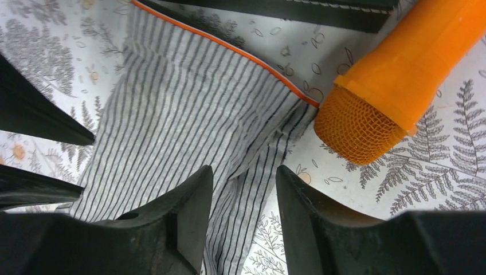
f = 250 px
The lateral offset of the striped cloth at (x=204, y=108) from the gripper fingertips is 3.0 cm to the left.
The fingertips would draw even with the striped cloth at (x=204, y=108) after a forward move of 5.7 cm.
